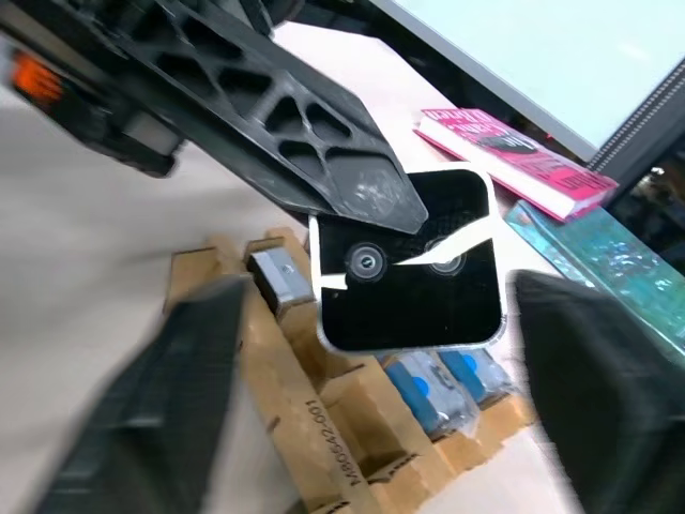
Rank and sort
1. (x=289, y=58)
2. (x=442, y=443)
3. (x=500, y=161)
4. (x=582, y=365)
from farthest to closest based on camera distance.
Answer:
(x=500, y=161) → (x=442, y=443) → (x=289, y=58) → (x=582, y=365)

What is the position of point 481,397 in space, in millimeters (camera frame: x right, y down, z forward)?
(85, 85, 250)

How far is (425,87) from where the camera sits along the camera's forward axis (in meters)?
0.738

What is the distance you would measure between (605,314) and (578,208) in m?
0.468

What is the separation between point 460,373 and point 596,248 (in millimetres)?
333

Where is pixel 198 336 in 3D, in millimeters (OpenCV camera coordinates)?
(-24, 14, 73)

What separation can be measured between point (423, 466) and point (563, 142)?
0.741m

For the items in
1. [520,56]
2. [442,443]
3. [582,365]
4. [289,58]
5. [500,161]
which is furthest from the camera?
[520,56]

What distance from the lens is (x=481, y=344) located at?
10.2cm

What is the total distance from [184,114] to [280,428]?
0.570 feet

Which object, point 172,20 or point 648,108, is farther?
point 648,108

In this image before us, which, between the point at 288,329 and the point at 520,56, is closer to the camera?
the point at 288,329

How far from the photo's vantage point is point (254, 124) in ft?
0.290

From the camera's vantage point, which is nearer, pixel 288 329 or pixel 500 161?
pixel 288 329

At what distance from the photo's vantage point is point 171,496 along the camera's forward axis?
0.064 metres

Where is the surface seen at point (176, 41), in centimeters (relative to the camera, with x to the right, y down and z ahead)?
(-3.4, -4.5, 8.9)

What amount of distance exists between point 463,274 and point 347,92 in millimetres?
50

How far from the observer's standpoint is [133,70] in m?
0.088

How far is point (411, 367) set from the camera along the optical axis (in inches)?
9.31

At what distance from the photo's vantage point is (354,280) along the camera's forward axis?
0.103 metres

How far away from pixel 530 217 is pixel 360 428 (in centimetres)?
35.5

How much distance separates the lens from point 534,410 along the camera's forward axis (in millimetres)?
84

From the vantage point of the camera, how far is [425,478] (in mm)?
206
